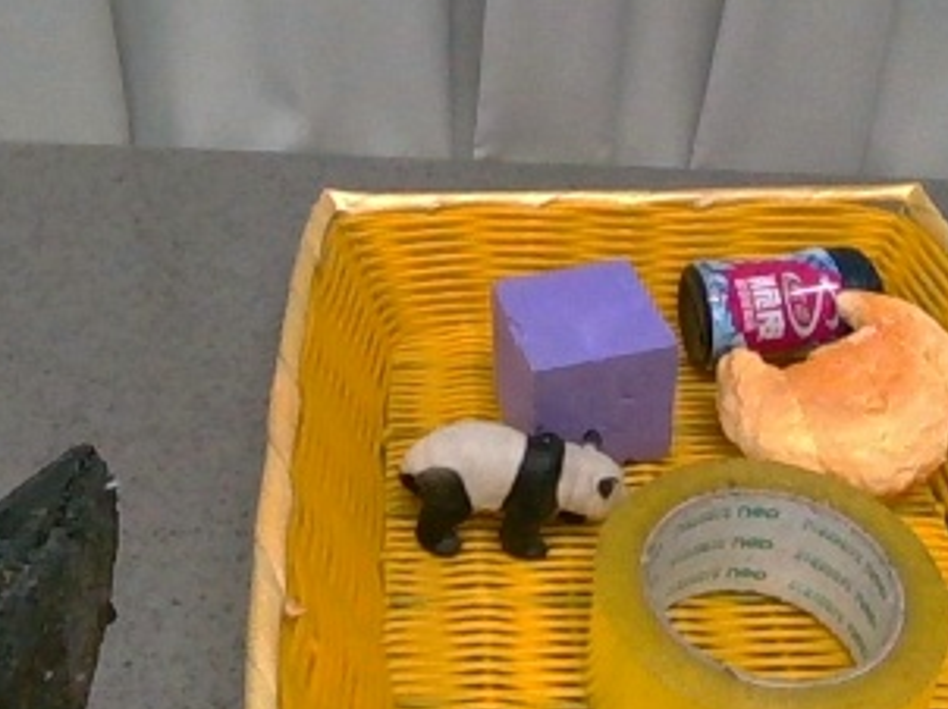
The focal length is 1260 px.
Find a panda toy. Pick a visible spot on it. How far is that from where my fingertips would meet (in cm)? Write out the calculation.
Where the fingertips would meet: pixel (636, 491), depth ≈ 10.2 cm
Panda toy: pixel (472, 465), depth ≈ 44.0 cm
Forward = object depth - fingertip depth = 44.0 - 10.2 = 33.8 cm
Right of the fingertips ≈ -2.3 cm
Down from the fingertips ≈ 5.2 cm
Straight-line distance = √(forward² + right² + down²) = √(33.8² + (-2.3)² + 5.2²) = 34.3 cm
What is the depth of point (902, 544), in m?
0.40
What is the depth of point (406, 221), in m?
0.56
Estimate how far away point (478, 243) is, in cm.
56.4
